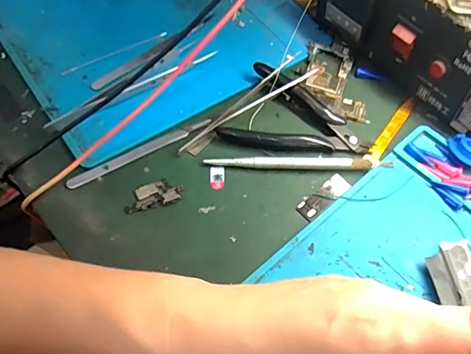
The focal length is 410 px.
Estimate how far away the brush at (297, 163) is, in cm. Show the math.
Edge pixels: (203, 163), (392, 164)
Actual span parallel to the image plane ≈ 14.7 cm
Span in pixels = √((392 − 203)² + (164 − 163)²) = 189 px
Distance from the camera = focal length × actual span ÷ span in pixels = 410 × 14.7 ÷ 189 = 31.9 cm
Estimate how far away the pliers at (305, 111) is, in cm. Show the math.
Edge pixels: (215, 130), (369, 147)
Actual span parallel to the image plane ≈ 12.7 cm
Span in pixels = √((369 − 215)² + (147 − 130)²) = 155 px
Distance from the camera = focal length × actual span ÷ span in pixels = 410 × 12.7 ÷ 155 = 33.6 cm
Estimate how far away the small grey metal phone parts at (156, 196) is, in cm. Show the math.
Edge pixels: (125, 209), (181, 196)
Actual span parallel to the image plane ≈ 4.3 cm
Span in pixels = √((181 − 125)² + (209 − 196)²) = 57 px
Distance from the camera = focal length × actual span ÷ span in pixels = 410 × 4.3 ÷ 57 = 30.9 cm
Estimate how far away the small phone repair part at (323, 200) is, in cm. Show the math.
Edge pixels: (301, 215), (344, 178)
Actual span parallel to the image plane ≈ 4.3 cm
Span in pixels = √((344 − 301)² + (215 − 178)²) = 57 px
Distance from the camera = focal length × actual span ÷ span in pixels = 410 × 4.3 ÷ 57 = 30.9 cm
